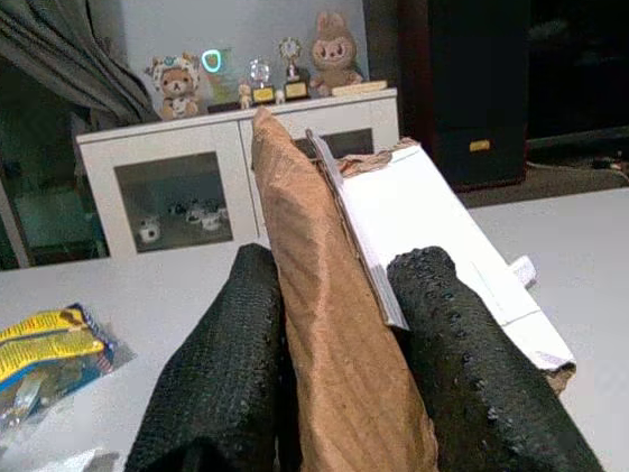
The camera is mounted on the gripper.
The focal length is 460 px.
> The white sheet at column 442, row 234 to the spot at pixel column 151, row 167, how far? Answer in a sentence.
In the real scene, the white sheet at column 442, row 234 and the spot at pixel column 151, row 167 are separated by 101.7 centimetres, point to point.
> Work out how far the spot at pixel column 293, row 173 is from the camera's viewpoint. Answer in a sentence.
Looking through the camera, the spot at pixel column 293, row 173 is about 8.6 centimetres away.
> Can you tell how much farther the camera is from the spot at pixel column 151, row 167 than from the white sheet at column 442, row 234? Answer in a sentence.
How much farther the spot at pixel column 151, row 167 is than the white sheet at column 442, row 234 from the camera: 91.4 centimetres.
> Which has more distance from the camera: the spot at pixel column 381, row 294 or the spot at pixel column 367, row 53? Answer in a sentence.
Of the spot at pixel column 367, row 53 and the spot at pixel column 381, row 294, the one farther from the camera is the spot at pixel column 367, row 53.
